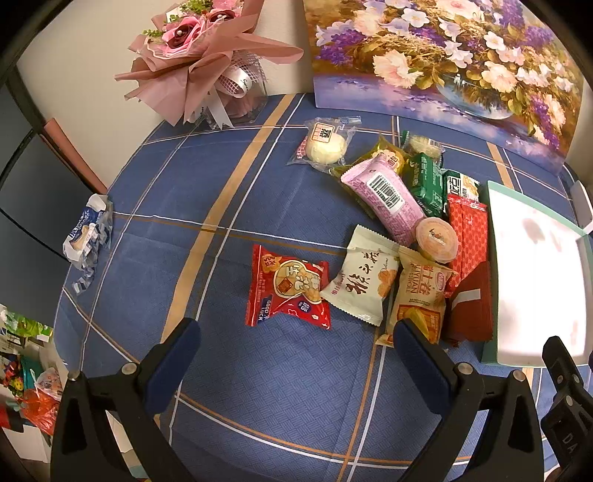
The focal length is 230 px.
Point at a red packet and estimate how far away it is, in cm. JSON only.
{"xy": [285, 283], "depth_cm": 18.4}
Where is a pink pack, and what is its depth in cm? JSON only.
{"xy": [373, 180], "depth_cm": 20.1}
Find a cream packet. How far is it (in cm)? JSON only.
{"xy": [365, 278], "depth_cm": 20.4}
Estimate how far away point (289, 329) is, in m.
0.215
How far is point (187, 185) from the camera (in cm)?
34.2
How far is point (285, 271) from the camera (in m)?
0.190
